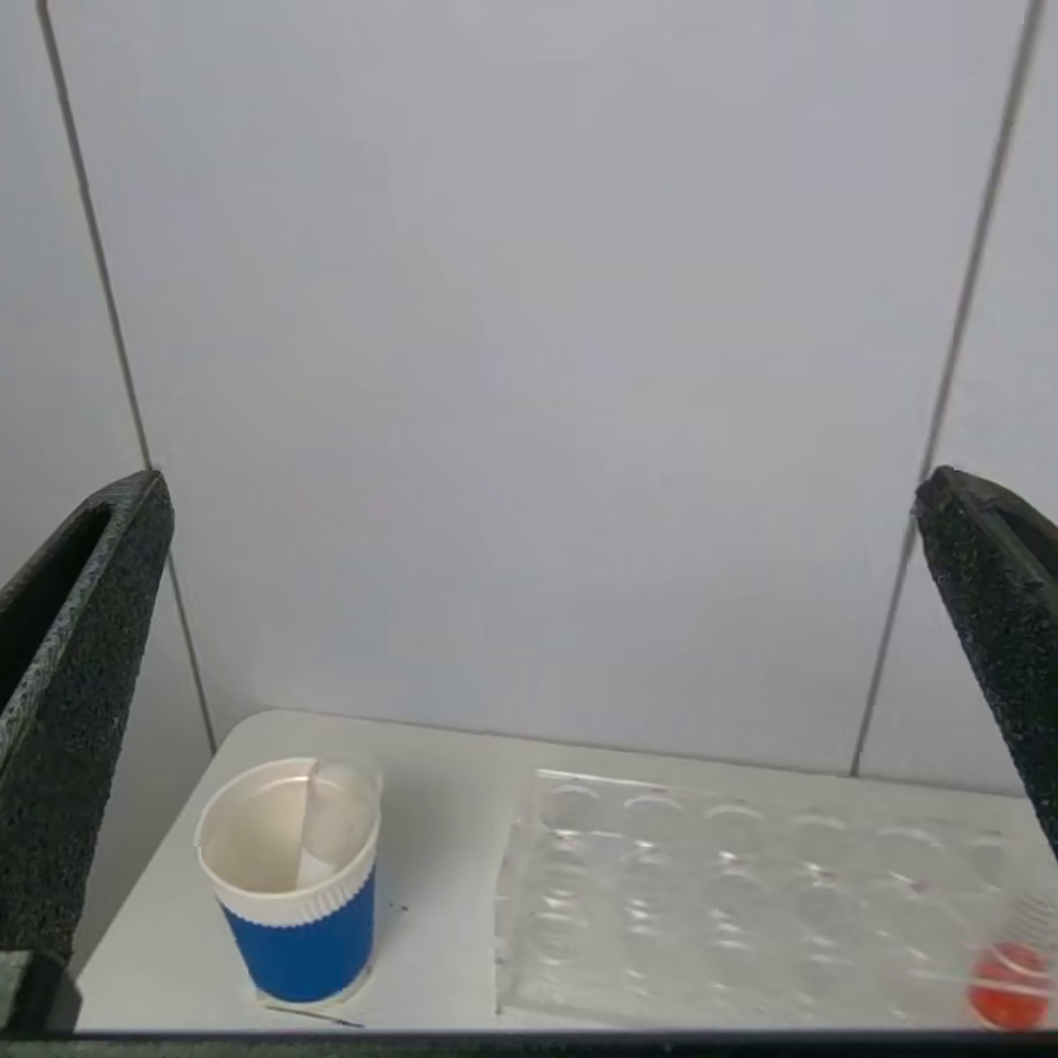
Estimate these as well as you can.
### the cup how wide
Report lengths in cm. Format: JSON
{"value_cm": 7.1}

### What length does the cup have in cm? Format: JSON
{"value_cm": 10.7}

